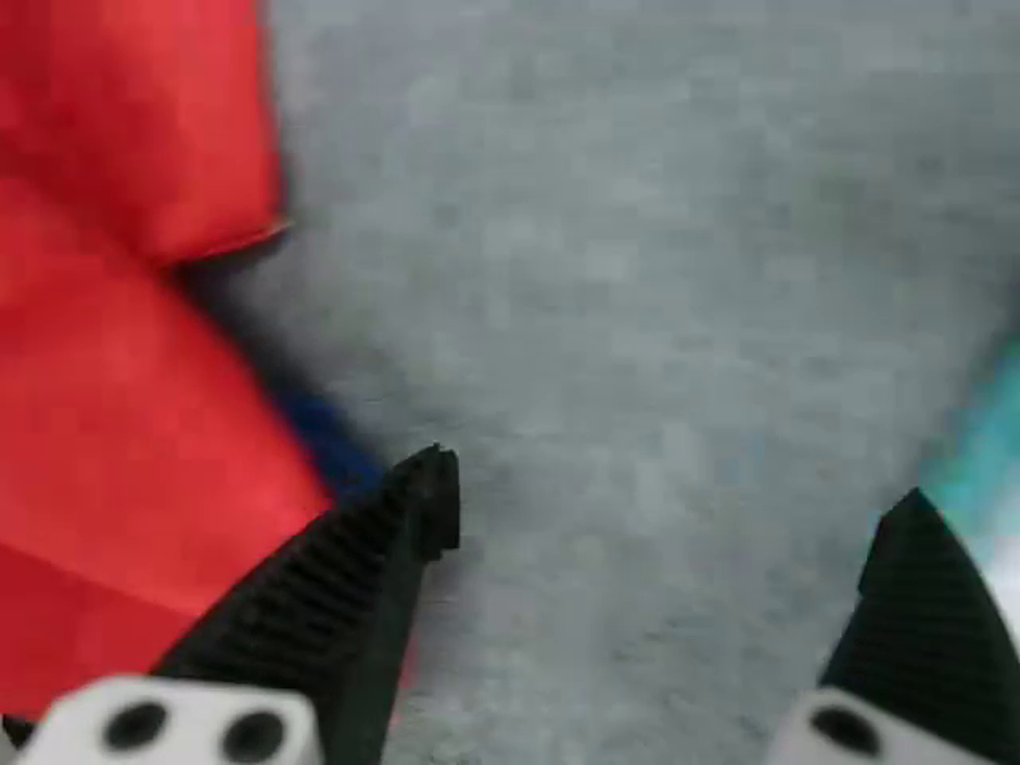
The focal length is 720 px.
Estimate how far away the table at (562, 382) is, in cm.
20.6
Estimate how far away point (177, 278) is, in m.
0.208
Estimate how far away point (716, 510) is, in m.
0.223
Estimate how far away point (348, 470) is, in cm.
22.0
